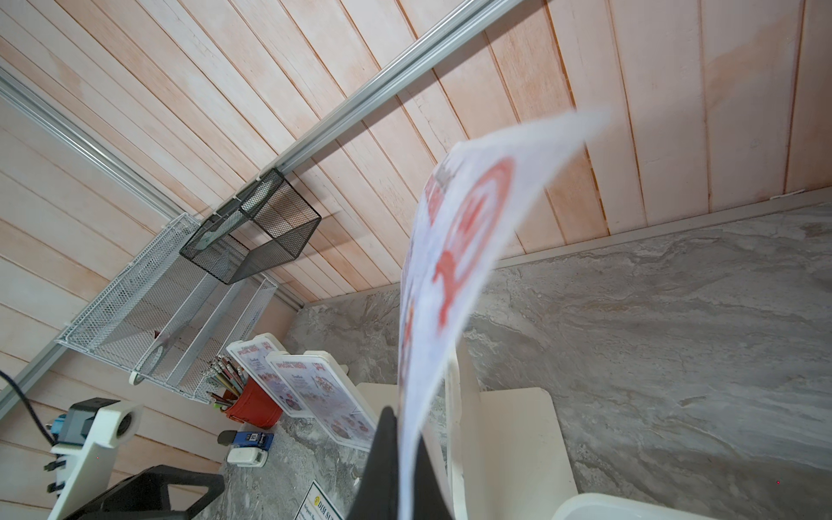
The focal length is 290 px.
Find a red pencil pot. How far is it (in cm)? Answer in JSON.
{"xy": [255, 410], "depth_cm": 68.6}
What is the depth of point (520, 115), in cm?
40.6
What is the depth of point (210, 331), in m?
0.760
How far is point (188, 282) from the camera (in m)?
0.815
